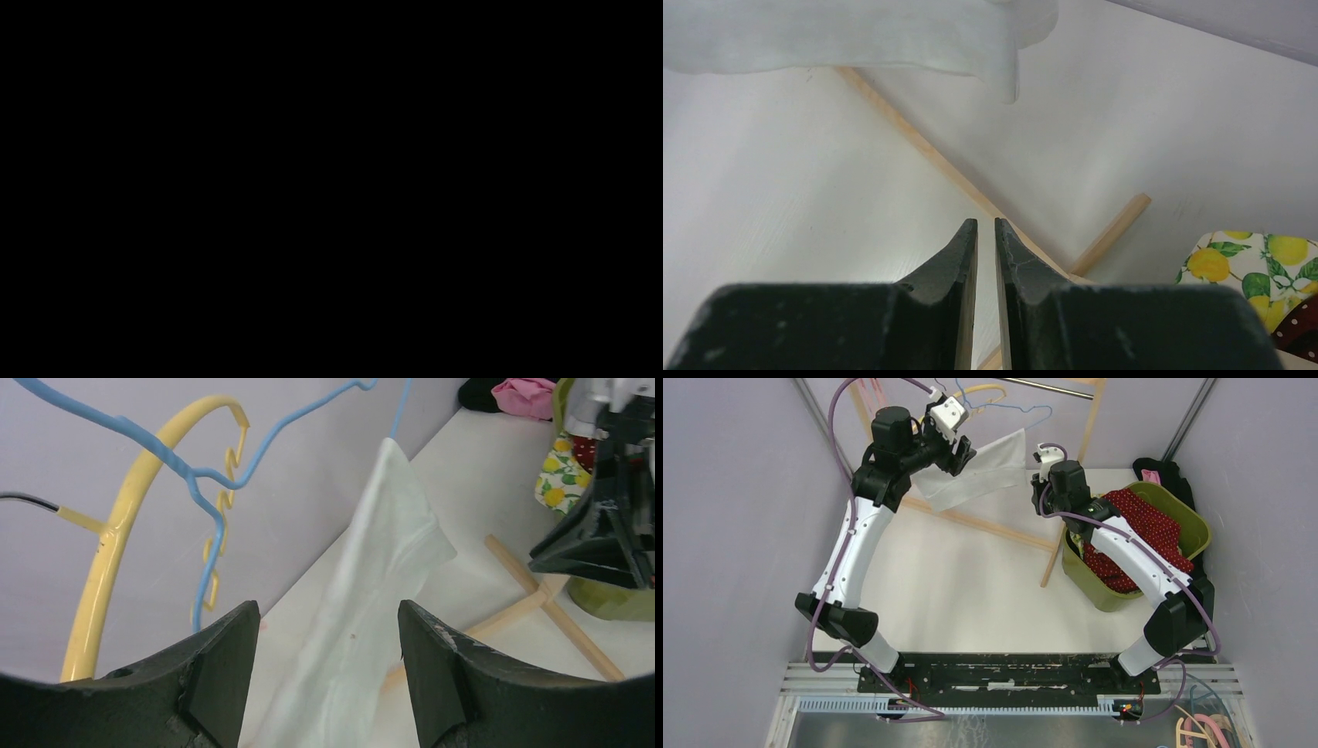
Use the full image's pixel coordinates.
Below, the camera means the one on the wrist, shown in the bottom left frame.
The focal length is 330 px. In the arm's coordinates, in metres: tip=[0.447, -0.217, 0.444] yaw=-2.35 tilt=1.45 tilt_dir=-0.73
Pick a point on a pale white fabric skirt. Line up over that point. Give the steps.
Pale white fabric skirt: at (372, 587)
Spot straight below the gripper: (431, 719)
Offset right in the picture: about -0.008 m
Offset up in the picture: about 0.072 m
Picture right, in the arm's axes = (cos(yaw), sin(yaw)) = (cos(-2.35), sin(-2.35)) = (-0.703, -0.711)
Picture up, in the arm's axes = (-sin(yaw), cos(yaw)) = (0.711, -0.703)
Move = offset right * picture right + offset up * picture up = -0.008 * (-0.703, -0.711) + 0.072 * (0.711, -0.703) = (0.057, -0.045) m
Goal = tip + move = (0.447, -0.217) + (0.057, -0.045) = (0.504, -0.262) m
Length of the move = sqrt(0.057^2 + (-0.045)^2) = 0.073 m
Already lined up (within 0.02 m)? 0.073 >= 0.02, so no
